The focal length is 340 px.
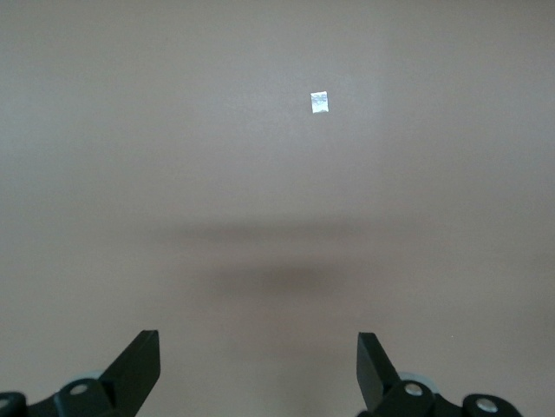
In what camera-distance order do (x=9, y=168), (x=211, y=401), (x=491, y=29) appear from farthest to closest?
(x=211, y=401) → (x=9, y=168) → (x=491, y=29)

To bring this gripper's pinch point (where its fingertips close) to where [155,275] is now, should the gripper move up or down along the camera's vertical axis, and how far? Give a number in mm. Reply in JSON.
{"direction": "down", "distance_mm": 43}

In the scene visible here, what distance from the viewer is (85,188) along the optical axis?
53.1 centimetres

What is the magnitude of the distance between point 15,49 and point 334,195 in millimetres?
527

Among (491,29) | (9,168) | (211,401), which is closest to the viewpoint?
(491,29)

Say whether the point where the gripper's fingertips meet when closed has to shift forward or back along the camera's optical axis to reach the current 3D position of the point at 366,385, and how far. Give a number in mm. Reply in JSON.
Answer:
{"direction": "back", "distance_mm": 29}

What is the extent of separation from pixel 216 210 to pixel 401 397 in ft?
1.511

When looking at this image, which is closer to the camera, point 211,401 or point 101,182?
point 101,182

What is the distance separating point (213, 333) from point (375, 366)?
498 millimetres

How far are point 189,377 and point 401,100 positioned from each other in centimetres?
57.7

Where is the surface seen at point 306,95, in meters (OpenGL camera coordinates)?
(0.040, 0.176, -0.505)

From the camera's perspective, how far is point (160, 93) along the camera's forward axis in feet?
1.663

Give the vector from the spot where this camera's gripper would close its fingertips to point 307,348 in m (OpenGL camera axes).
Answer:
(0.057, -0.171, -0.409)

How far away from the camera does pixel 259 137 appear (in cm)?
51.7

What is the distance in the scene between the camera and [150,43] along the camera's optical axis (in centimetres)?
49.5

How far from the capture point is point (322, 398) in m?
0.588

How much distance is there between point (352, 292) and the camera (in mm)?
556

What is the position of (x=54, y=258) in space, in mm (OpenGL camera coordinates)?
(-374, -76, -551)

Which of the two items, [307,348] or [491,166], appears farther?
[307,348]

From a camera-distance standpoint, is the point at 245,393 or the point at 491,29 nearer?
the point at 491,29

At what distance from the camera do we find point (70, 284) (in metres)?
0.558

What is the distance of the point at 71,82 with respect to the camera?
505mm

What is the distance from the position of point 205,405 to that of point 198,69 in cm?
56.3

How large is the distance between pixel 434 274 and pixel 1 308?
72.8cm

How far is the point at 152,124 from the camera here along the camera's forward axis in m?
0.514

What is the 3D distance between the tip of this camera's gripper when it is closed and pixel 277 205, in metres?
0.376

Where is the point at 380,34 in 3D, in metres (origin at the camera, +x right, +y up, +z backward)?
(0.147, 0.261, -0.490)
